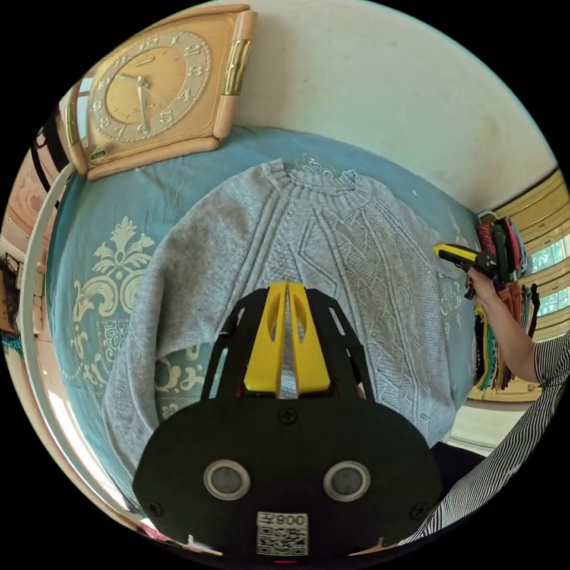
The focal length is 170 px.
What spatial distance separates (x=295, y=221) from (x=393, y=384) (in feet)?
1.054

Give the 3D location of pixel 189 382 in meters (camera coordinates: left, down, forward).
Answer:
(0.126, 0.119, 0.170)

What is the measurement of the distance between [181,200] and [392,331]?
16.12 inches

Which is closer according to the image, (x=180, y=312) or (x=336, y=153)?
(x=180, y=312)

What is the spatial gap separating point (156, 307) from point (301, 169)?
0.330 metres

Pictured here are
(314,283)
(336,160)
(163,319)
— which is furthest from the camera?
(336,160)

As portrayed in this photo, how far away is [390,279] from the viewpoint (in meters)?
0.265

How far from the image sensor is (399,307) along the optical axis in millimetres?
263

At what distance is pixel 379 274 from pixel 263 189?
232 mm

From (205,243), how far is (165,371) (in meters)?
0.177

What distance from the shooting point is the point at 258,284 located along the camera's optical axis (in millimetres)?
208

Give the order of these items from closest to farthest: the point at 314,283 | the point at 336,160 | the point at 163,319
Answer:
the point at 163,319 < the point at 314,283 < the point at 336,160

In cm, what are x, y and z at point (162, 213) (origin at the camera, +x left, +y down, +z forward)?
(19.2, -11.5, 19.5)

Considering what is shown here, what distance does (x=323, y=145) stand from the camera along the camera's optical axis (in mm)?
319

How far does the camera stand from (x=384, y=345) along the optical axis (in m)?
0.238

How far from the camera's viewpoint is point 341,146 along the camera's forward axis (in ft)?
1.117

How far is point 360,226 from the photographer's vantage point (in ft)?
0.886

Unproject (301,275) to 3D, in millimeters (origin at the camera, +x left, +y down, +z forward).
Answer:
(-19, -18, 226)

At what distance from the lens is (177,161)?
0.709 ft

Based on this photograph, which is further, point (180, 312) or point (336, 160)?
point (336, 160)

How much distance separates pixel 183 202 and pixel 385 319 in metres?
0.377

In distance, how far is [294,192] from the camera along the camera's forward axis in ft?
0.823

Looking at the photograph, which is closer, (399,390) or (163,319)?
(163,319)
